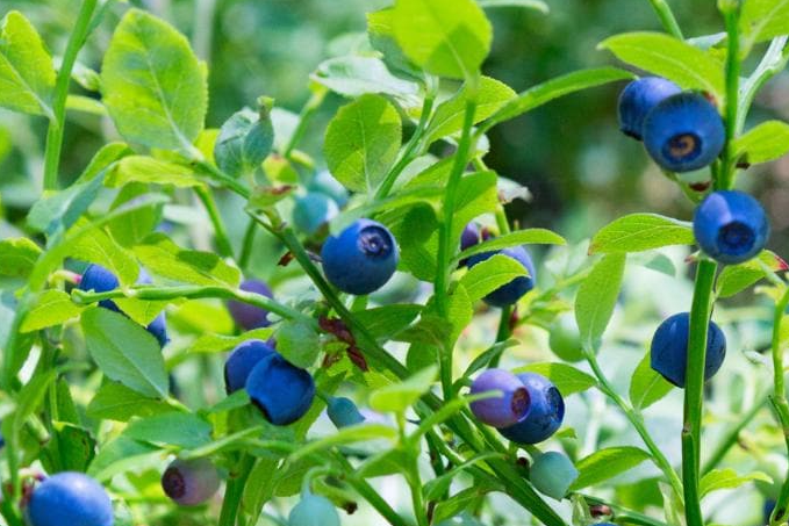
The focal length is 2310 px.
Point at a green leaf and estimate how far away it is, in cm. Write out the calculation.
Position in the image: (153, 84)
Opposite edges: (129, 11), (176, 148)
Size in pixels = √((176 - 129)² + (148 - 11)²) = 145 px
Actual size ≈ 1.4 cm
Distance from the camera = focal length · actual size / size in pixels = 2310 · 1.4 / 145 = 22.3 cm
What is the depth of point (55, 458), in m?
0.245
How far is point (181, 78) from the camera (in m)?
0.223
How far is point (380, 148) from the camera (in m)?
0.234
